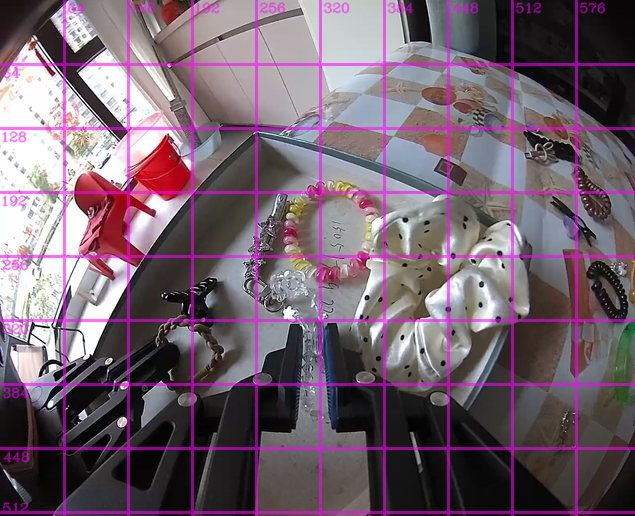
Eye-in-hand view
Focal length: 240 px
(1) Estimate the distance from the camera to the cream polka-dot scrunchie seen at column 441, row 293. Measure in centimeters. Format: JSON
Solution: {"result_cm": 8.9}
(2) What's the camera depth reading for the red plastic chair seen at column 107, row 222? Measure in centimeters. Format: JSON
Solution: {"result_cm": 89.1}
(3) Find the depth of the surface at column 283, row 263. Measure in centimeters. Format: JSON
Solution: {"result_cm": 15.5}
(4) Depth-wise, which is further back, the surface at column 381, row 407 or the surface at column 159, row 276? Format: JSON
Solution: {"result": "surface at column 159, row 276"}
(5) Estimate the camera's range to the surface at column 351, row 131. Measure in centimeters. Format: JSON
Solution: {"result_cm": 19.8}
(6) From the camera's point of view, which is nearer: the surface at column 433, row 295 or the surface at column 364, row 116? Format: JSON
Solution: {"result": "surface at column 433, row 295"}
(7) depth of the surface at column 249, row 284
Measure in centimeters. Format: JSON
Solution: {"result_cm": 15.5}
